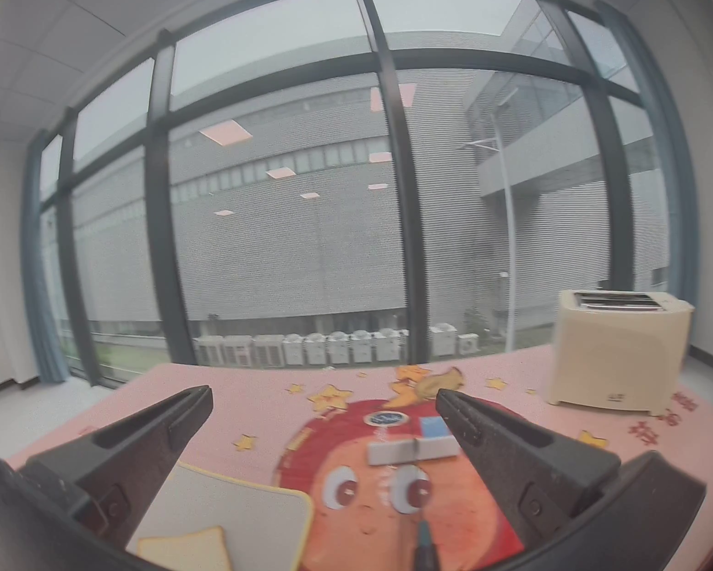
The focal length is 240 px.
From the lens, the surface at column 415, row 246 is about 1.07 metres away.
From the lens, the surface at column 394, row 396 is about 0.38 metres away.
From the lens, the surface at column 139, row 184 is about 1.11 metres away.
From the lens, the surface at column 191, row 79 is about 0.97 metres away.
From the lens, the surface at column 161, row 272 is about 1.17 metres away.
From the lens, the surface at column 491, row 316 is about 1.13 metres away.
